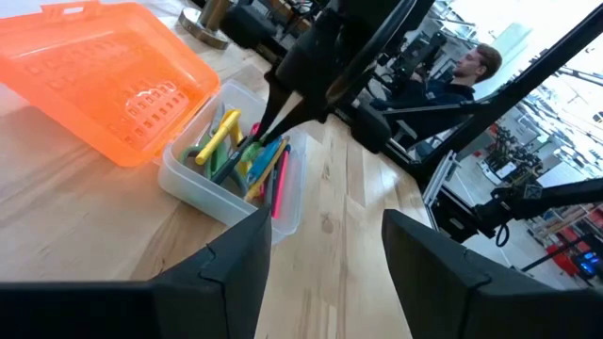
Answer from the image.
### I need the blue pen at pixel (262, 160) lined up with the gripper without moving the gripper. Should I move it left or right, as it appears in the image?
Right.

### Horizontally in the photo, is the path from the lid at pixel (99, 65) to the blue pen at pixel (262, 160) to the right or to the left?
Right.

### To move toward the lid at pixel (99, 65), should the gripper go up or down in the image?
Up.

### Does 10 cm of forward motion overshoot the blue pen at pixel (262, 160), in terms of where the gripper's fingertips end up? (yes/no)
No.

